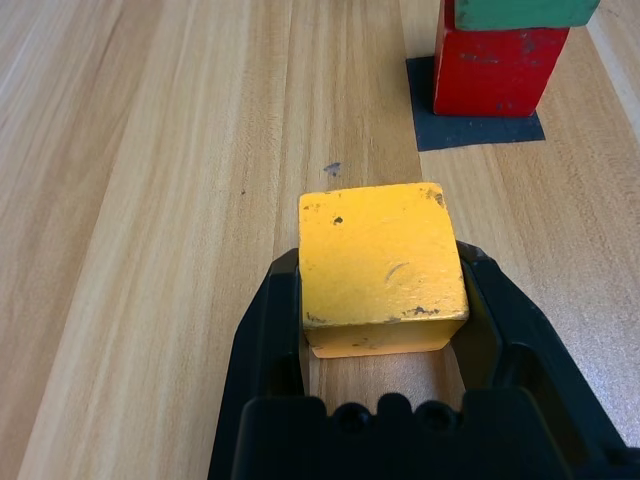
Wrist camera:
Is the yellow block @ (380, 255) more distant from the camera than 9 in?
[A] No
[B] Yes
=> [A]
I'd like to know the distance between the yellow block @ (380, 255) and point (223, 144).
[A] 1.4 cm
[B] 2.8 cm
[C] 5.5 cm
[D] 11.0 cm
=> [D]
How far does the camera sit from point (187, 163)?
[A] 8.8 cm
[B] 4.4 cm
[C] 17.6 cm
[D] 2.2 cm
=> [C]
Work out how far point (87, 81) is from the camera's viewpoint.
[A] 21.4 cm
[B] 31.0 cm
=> [A]
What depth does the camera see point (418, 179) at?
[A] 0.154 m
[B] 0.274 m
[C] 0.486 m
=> [A]
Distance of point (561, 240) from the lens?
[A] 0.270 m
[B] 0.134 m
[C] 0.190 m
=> [B]
